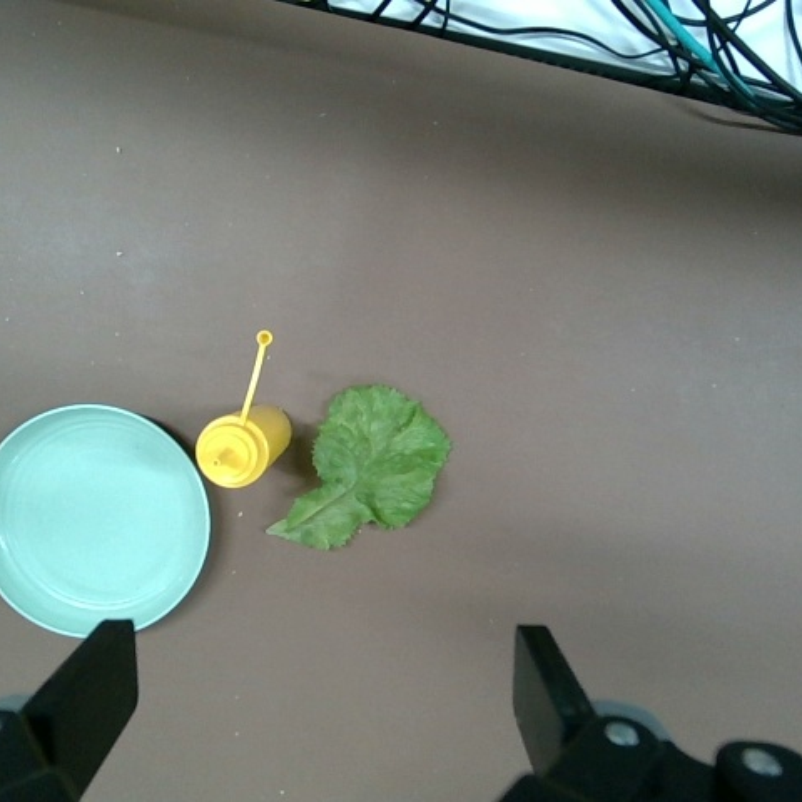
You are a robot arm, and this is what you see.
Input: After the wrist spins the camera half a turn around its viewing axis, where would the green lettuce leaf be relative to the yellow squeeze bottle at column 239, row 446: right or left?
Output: Left
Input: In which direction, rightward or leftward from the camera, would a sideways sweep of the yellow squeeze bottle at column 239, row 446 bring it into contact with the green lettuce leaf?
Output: Rightward
